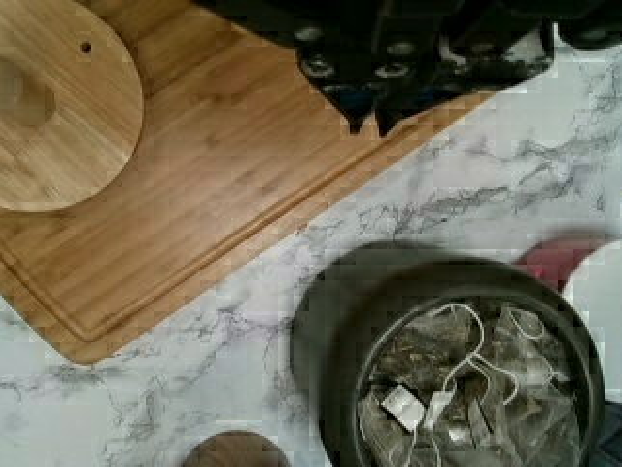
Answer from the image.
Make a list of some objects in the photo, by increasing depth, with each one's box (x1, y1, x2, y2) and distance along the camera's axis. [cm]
1. tea bag: [465, 364, 523, 465]; 30.6 cm
2. tea bag: [435, 397, 474, 453]; 31.0 cm
3. tea bag: [358, 393, 408, 467]; 31.1 cm
4. tea bag: [505, 385, 579, 461]; 31.3 cm
5. tea bag: [377, 309, 470, 391]; 31.6 cm
6. tea bag: [494, 305, 570, 387]; 31.8 cm
7. dark round container: [292, 243, 605, 467]; 33.1 cm

